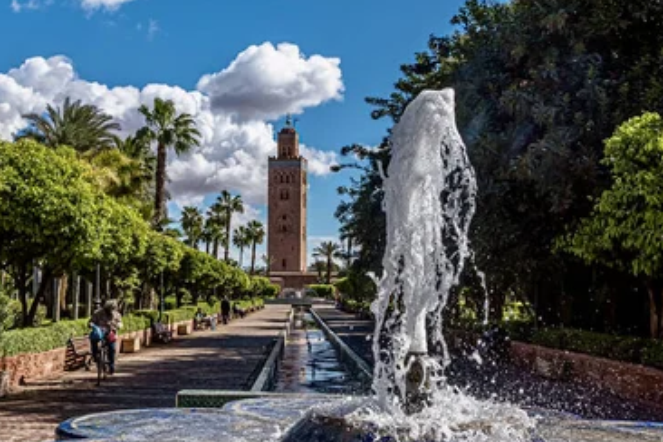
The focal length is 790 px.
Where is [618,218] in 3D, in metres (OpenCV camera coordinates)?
(4.43, -0.04, 12.78)

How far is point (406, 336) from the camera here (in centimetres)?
610

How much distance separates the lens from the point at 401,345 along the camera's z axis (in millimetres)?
6212

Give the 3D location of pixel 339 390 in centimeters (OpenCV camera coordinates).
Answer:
(13, 289, 1356)

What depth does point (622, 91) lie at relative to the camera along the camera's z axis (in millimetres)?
15076

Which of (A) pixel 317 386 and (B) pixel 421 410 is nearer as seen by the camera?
(B) pixel 421 410

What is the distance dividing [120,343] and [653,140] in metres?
15.6

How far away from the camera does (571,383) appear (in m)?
16.9

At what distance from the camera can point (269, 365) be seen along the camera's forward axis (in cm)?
1554

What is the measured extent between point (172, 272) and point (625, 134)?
2986cm

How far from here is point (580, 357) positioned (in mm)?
16727

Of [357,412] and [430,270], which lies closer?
[357,412]

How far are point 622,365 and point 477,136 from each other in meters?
5.55

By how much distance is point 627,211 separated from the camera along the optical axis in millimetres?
12423

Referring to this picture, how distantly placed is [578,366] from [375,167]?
947 centimetres

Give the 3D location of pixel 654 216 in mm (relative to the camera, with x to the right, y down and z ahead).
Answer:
(4496, -65, 11574)

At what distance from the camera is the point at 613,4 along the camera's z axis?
1593 cm

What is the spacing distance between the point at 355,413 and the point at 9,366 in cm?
1043

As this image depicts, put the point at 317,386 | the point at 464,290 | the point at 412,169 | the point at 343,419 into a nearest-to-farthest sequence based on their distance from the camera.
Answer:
1. the point at 343,419
2. the point at 412,169
3. the point at 317,386
4. the point at 464,290

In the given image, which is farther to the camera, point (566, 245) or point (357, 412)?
point (566, 245)

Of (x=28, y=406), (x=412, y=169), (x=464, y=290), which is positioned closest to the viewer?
(x=412, y=169)

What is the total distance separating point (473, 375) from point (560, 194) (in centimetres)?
531

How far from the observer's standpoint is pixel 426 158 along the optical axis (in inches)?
249
